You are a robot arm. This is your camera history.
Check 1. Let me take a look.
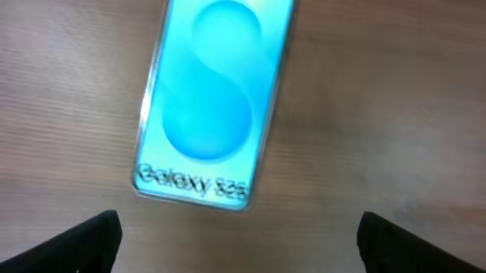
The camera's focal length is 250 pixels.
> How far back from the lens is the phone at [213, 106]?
The depth is 14.5 cm.
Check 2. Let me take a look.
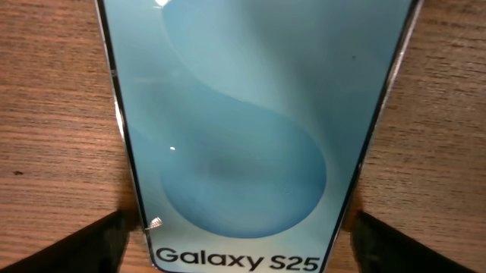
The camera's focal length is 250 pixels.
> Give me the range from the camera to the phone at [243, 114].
7.2 cm or so.
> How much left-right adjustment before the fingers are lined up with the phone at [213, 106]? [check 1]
1.7 cm left or so.
